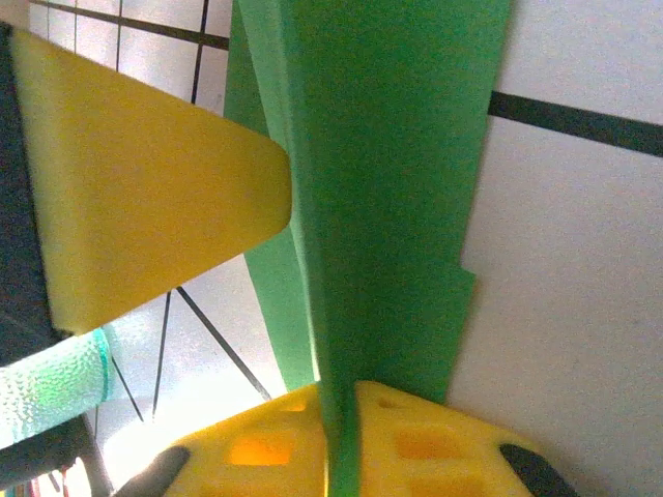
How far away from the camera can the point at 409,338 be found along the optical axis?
0.083m

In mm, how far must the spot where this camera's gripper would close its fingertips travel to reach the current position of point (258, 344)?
49

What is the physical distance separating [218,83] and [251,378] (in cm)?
10.3

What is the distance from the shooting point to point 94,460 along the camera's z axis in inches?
12.70

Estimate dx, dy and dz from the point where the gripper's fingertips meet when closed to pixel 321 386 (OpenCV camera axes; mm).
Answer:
(-4, -7, -9)

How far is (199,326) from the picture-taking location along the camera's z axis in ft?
0.548

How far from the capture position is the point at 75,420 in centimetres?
35.5

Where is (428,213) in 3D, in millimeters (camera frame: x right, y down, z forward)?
(18, -7, 78)

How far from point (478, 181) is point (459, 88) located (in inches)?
0.66

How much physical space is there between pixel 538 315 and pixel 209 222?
5.6 centimetres

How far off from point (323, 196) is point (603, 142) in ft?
0.163

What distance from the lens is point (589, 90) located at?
61 millimetres

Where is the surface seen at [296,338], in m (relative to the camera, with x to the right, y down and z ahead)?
(-0.010, 0.024, 0.117)

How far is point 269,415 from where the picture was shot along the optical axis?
0.242 feet

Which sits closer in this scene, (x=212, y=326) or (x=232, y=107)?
(x=232, y=107)

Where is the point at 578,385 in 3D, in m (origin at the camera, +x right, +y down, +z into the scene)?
(0.040, 0.021, 0.065)

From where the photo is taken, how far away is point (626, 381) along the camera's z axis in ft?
0.197

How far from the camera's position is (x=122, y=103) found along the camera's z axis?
4.9 centimetres

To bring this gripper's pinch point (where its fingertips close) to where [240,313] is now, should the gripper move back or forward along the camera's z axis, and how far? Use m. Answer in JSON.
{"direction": "forward", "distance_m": 0.049}

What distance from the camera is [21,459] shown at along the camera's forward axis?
0.326 m

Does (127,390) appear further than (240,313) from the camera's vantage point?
Yes

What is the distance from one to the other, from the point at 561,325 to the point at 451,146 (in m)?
0.036

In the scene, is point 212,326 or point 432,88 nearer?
point 432,88

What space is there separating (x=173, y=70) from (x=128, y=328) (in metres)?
0.149

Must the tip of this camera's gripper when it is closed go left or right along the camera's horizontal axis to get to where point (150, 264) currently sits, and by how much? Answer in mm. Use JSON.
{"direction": "left", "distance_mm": 26}

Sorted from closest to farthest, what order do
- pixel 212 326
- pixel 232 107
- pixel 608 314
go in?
pixel 608 314 < pixel 232 107 < pixel 212 326

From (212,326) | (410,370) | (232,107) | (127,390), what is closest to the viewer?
(410,370)
